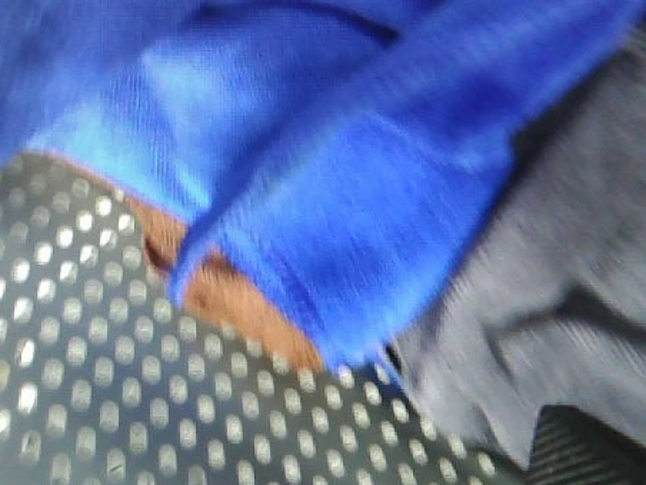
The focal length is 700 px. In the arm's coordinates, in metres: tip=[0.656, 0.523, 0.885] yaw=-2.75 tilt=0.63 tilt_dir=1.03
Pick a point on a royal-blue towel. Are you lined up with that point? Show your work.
Royal-blue towel: at (273, 108)
Going straight down, the gripper lands at: (396, 256)
Gap right in the picture ≈ -0.038 m
Gap up in the picture ≈ 0.024 m
Picture right, in the arm's axes = (cos(yaw), sin(yaw)) = (cos(-2.75), sin(-2.75)) = (-0.924, -0.382)
Picture up, in the arm's axes = (-sin(yaw), cos(yaw)) = (0.382, -0.924)
Move = gap right × picture right + gap up × picture up = -0.038 × (-0.924, -0.382) + 0.024 × (0.382, -0.924) = (0.044, -0.008) m
Goal = tip + move = (0.656, 0.523) + (0.044, -0.008) = (0.700, 0.515) m
Length of the move = √(0.044² + (-0.008)²) = 0.045 m
Lined up (within 0.02 m)? 0.045 ≥ 0.02, so no
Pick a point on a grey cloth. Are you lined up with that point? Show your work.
Grey cloth: at (559, 306)
Going straight down, the gripper lands at: (396, 256)
Gap right in the picture ≈ 0.036 m
Gap up in the picture ≈ -0.013 m
Picture right, in the arm's axes = (cos(yaw), sin(yaw)) = (cos(-2.75), sin(-2.75)) = (-0.924, -0.382)
Picture up, in the arm's axes = (-sin(yaw), cos(yaw)) = (0.382, -0.924)
Move = gap right × picture right + gap up × picture up = 0.036 × (-0.924, -0.382) + (-0.013) × (0.382, -0.924) = (-0.038, -0.002) m
Goal = tip + move = (0.656, 0.523) + (-0.038, -0.002) = (0.618, 0.521) m
Length of the move = √((-0.038)² + (-0.002)²) = 0.038 m
Lined up (within 0.02 m)? 0.038 ≥ 0.02, so no
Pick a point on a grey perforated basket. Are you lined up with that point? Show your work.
Grey perforated basket: at (89, 434)
Going straight down, the gripper lands at: (396, 256)
Gap right in the picture ≈ -0.060 m
Gap up in the picture ≈ -0.056 m
Picture right, in the arm's axes = (cos(yaw), sin(yaw)) = (cos(-2.75), sin(-2.75)) = (-0.924, -0.382)
Picture up, in the arm's axes = (-sin(yaw), cos(yaw)) = (0.382, -0.924)
Move = gap right × picture right + gap up × picture up = -0.060 × (-0.924, -0.382) + (-0.056) × (0.382, -0.924) = (0.034, 0.075) m
Goal = tip + move = (0.656, 0.523) + (0.034, 0.075) = (0.690, 0.598) m
Length of the move = √(0.034² + 0.075²) = 0.082 m
Lined up (within 0.02 m)? 0.082 ≥ 0.02, so no
